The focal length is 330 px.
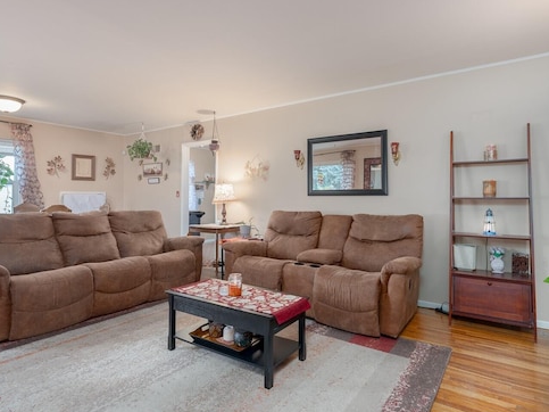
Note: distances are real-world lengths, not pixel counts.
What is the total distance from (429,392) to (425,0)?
243 cm

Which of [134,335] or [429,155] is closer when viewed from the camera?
[134,335]

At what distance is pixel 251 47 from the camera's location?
2861mm

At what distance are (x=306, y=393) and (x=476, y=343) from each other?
1.56m

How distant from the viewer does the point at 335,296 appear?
2767 mm

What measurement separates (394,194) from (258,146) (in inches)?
82.2

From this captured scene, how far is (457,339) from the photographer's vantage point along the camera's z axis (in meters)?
2.60

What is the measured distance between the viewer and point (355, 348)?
2443 millimetres

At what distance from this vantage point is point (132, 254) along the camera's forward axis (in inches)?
148

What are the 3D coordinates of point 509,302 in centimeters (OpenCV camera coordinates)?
(197, 80, 268)

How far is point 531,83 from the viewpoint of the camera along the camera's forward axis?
115 inches

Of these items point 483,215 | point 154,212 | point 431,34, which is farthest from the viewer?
point 154,212

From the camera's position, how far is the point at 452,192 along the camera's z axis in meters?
3.12

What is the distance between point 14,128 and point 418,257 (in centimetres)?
607

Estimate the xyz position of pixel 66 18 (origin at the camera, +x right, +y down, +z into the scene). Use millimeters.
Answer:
(-1489, -1342, 2477)

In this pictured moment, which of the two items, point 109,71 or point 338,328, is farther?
point 109,71

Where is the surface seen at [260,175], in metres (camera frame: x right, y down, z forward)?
(-0.19, -0.43, 4.79)

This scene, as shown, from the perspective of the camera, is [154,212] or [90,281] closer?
[90,281]

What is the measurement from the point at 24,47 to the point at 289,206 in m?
3.12

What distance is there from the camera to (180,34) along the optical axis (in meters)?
2.67

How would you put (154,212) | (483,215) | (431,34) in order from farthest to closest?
(154,212)
(483,215)
(431,34)

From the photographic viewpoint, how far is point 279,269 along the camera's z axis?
333 cm

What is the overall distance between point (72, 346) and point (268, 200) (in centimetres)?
285
